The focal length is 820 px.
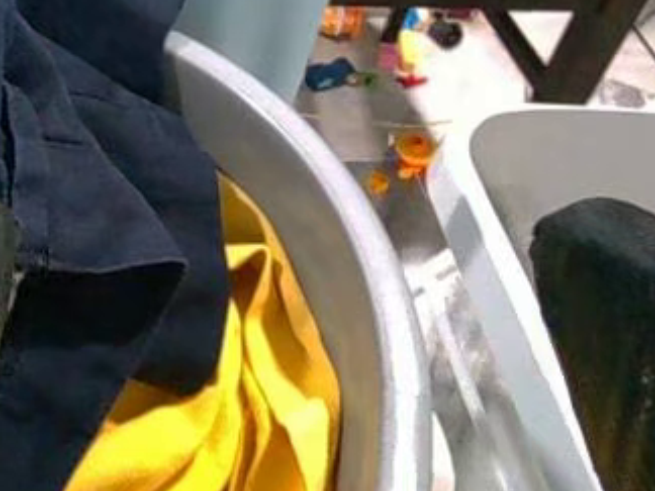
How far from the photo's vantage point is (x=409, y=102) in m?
1.225

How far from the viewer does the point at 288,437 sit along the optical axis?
0.249 m

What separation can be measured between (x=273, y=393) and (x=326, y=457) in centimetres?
3.1

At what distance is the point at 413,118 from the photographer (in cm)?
120.5

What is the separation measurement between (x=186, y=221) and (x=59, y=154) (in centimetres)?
7.3

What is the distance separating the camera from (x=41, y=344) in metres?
0.186

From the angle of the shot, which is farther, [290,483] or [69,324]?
[290,483]

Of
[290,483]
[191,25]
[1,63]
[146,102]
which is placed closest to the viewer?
[1,63]

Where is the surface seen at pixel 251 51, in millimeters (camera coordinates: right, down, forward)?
(-37, -94, 390)

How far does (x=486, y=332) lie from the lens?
1.661 ft

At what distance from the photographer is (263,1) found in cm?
37.3

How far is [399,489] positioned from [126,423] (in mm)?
78

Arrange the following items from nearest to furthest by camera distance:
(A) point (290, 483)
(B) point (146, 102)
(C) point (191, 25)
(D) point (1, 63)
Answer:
(D) point (1, 63) → (A) point (290, 483) → (B) point (146, 102) → (C) point (191, 25)

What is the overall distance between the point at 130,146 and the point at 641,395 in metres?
0.212

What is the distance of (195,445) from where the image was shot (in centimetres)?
24.2

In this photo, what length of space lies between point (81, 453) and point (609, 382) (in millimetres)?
144

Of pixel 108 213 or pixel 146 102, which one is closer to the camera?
pixel 108 213

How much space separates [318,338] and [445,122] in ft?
3.175

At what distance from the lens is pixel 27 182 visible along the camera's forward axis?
0.583 ft

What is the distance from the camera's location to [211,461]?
0.252 meters

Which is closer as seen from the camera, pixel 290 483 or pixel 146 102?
pixel 290 483

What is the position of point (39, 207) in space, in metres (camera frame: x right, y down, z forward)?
(-0.066, -0.009, 0.181)

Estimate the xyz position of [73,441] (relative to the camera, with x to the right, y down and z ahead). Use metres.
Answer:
(-0.062, 0.048, 0.195)
